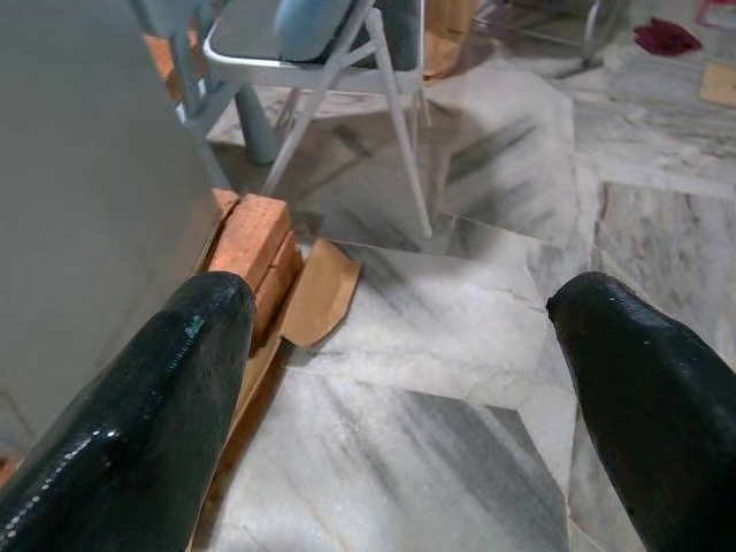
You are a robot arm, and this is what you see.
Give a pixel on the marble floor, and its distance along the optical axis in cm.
<460, 346>, 90 cm
